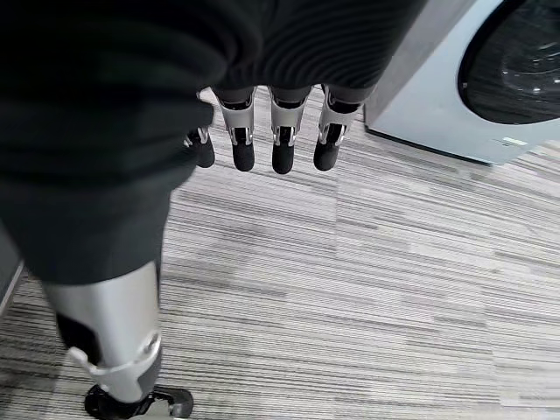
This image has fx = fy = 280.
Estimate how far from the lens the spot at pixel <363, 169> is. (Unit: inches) 33.0 in
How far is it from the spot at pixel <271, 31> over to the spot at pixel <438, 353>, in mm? 824 mm
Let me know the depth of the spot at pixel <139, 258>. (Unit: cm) 6.2 cm
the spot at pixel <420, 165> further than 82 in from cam nope
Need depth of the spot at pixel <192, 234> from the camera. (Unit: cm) 64.8 cm
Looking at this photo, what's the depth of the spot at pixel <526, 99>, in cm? 69.4 cm
